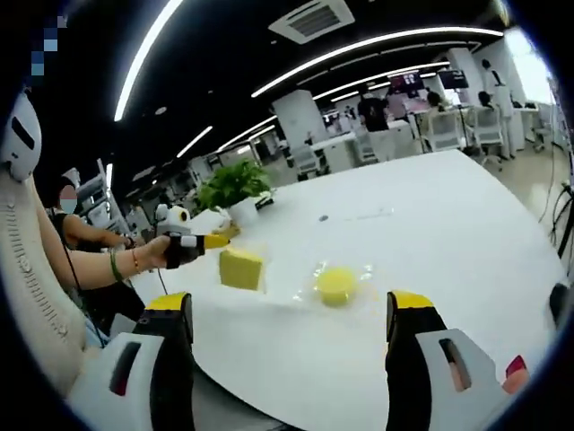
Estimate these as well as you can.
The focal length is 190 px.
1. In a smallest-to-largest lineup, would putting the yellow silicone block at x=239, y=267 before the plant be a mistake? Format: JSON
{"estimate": "no"}
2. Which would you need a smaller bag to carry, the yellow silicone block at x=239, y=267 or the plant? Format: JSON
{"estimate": "the yellow silicone block"}
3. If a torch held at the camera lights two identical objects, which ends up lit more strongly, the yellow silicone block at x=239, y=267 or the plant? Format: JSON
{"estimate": "the yellow silicone block"}
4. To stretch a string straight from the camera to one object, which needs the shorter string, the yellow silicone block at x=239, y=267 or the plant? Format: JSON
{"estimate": "the yellow silicone block"}
